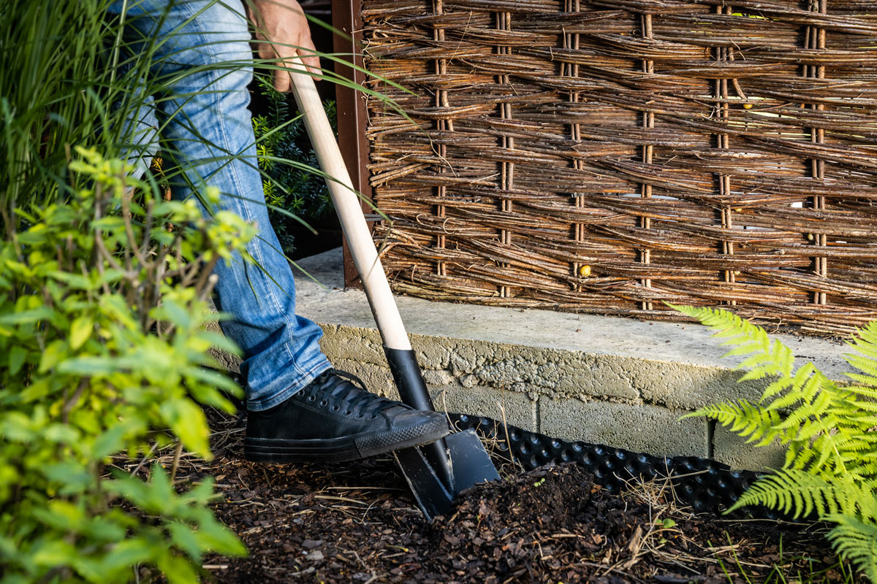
Depth estimate for point <611, 14>, please. (in feet) No need to be exact. I'd say 5 ft.
Camera-to-black sneaker range? (in feet) No need to be exact. Depth: 5 ft.
How far does the concrete block near <624, 426> lie from the point of view of this shot? (in feet) No need to be exact. 5 ft or so.
What is the distance between point <704, 20> and the black sneaker near <337, 424>, measured point to point? (in feet) No need to be exact. The distance is about 3 ft.
From this vantage point, how far off is point <544, 117>? (in feet) No need to be exact. Around 6 ft.
What's the camera's distance to point <522, 182>? (in feet) No need to be exact. The depth is 6 ft.
Are the camera and point <704, 20> less than 10 ft apart? (Y/N) Y
